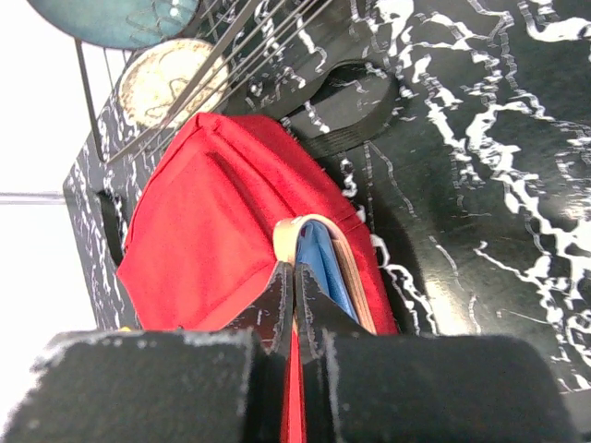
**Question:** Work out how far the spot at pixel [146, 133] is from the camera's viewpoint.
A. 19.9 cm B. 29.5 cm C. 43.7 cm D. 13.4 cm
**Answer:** C

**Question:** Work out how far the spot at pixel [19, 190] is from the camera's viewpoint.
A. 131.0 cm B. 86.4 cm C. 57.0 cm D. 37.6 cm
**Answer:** B

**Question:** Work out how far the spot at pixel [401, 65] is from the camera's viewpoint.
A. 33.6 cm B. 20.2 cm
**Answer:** A

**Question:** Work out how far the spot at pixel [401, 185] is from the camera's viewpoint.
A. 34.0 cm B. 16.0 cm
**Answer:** A

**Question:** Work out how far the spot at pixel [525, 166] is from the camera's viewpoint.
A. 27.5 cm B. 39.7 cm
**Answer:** A

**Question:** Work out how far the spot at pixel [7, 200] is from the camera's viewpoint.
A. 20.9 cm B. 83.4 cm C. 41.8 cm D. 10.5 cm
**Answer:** B

